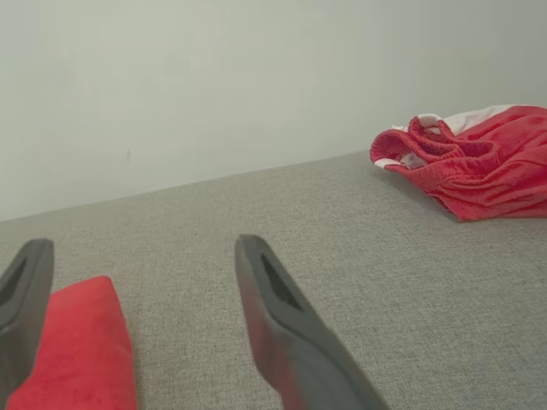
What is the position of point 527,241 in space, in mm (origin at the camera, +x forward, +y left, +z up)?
(323, -154, -24)

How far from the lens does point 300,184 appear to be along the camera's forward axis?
44.6 centimetres

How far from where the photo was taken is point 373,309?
0.894ft

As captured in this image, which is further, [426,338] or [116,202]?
[116,202]

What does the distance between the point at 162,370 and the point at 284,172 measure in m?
0.29

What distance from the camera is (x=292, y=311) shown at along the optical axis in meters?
0.09

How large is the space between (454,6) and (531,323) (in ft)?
1.61

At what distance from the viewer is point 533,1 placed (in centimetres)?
65.0

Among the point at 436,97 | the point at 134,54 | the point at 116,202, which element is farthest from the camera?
the point at 436,97

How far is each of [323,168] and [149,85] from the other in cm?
28.1

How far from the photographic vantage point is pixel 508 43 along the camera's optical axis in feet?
2.18

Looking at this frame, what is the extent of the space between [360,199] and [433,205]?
5.3cm

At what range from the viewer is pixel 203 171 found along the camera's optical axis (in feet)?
2.19

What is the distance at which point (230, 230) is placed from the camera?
36.9 cm

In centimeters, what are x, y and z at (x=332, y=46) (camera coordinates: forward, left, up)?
(63.3, -7.1, 20.2)

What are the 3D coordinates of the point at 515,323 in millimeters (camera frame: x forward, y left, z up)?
(260, -121, -61)

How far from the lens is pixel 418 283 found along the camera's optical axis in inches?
11.51

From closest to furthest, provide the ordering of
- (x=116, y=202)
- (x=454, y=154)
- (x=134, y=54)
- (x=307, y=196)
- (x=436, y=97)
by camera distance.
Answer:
(x=454, y=154) → (x=307, y=196) → (x=116, y=202) → (x=134, y=54) → (x=436, y=97)

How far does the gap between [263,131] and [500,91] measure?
30.9 centimetres

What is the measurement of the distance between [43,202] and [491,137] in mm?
571

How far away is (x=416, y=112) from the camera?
682 millimetres

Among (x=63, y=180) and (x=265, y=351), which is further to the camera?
(x=63, y=180)

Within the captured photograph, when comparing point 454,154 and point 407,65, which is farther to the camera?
point 407,65
